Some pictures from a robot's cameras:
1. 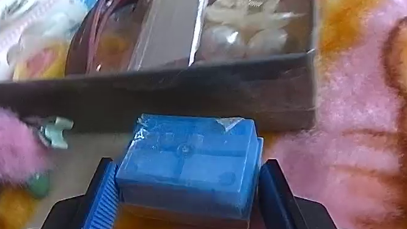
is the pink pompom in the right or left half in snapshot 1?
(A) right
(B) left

B

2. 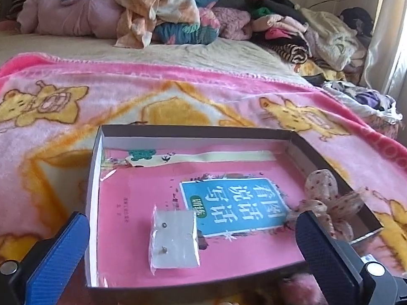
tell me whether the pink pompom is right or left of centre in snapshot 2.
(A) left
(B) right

B

